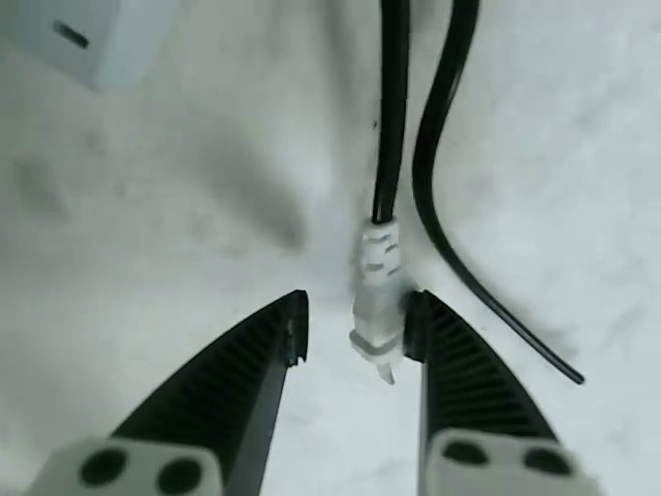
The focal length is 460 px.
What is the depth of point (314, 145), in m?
0.112
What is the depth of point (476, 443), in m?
0.076
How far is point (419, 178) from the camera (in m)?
0.111
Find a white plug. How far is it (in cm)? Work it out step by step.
Location: (384, 288)
Endpoints: (356, 297), (405, 303)
Apparent span = sqrt((405 - 356)^2 + (303 - 297)^2) = 49 px
Physical span ≈ 1.4 cm
Distance from the camera = focal length * physical span / apparent span = 460 * 1.4 / 49 = 13.1 cm
